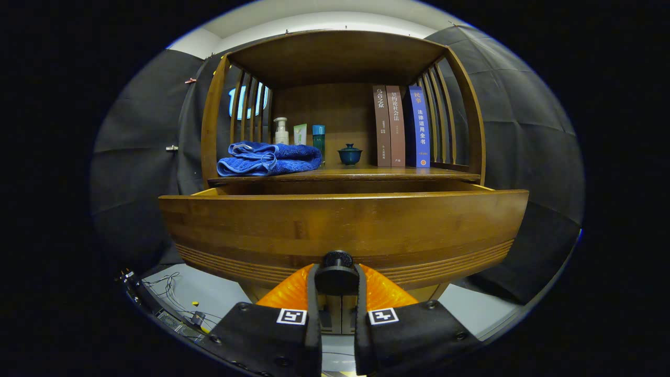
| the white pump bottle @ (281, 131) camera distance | 471 mm. |
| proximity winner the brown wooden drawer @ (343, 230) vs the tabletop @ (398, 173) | The brown wooden drawer. |
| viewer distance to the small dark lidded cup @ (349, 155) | 468 mm. |
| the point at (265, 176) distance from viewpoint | 255 mm. |
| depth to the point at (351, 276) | 107 mm. |
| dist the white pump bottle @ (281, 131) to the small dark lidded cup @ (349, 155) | 227 mm. |
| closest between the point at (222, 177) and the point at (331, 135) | The point at (222, 177). |
